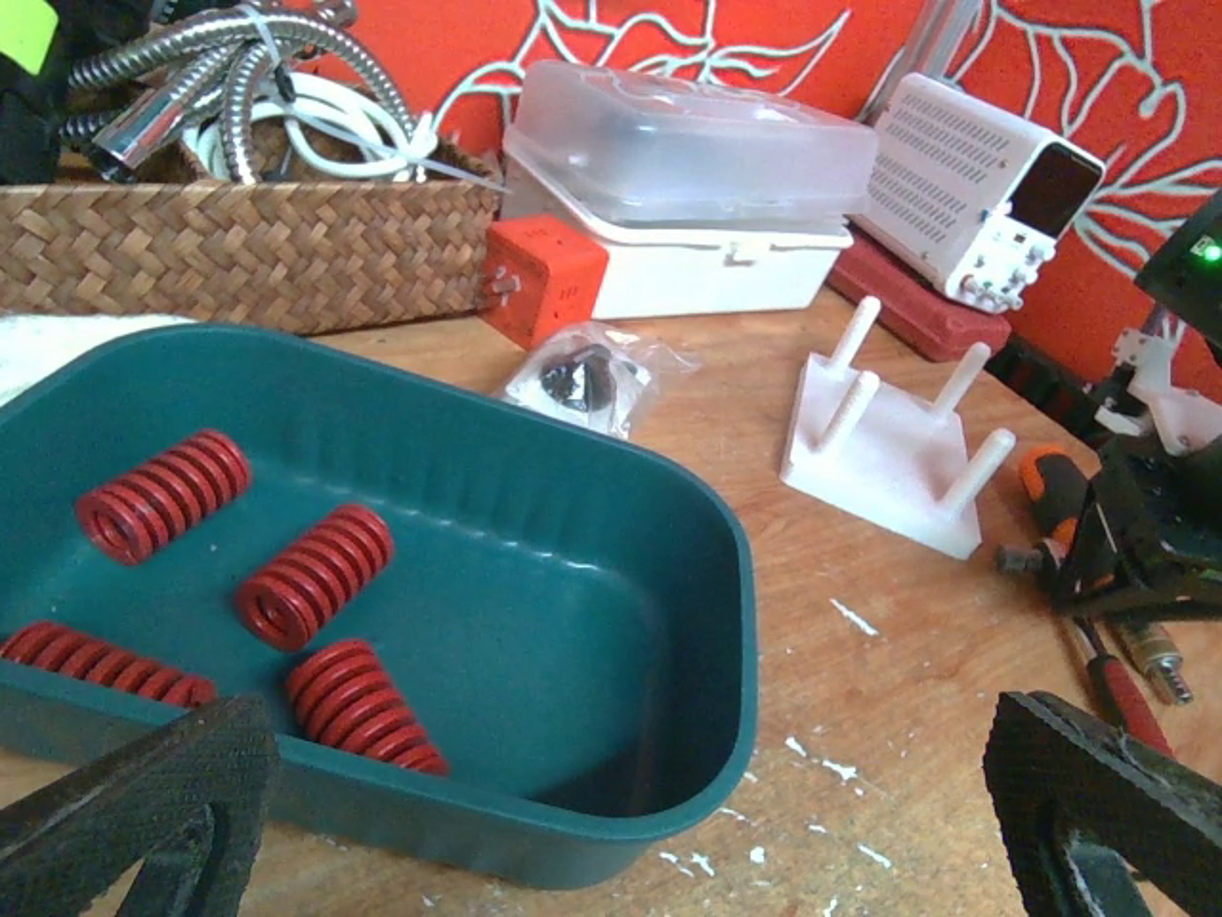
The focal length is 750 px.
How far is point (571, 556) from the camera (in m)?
0.329
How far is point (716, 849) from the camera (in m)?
0.254
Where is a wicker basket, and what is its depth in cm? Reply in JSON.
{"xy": [291, 256], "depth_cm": 36.1}
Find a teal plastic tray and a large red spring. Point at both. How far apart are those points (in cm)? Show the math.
Teal plastic tray: pixel (558, 616), depth ≈ 30.7 cm
Large red spring: pixel (149, 505), depth ≈ 26.0 cm
Gap across the image ≈ 14.8 cm
Depth gap = 30.7 − 26.0 = 4.7 cm
Total distance = √(gap across the image² + depth gap²) = √(14.8² + 4.7²) = 15.5 cm
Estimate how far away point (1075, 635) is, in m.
0.399
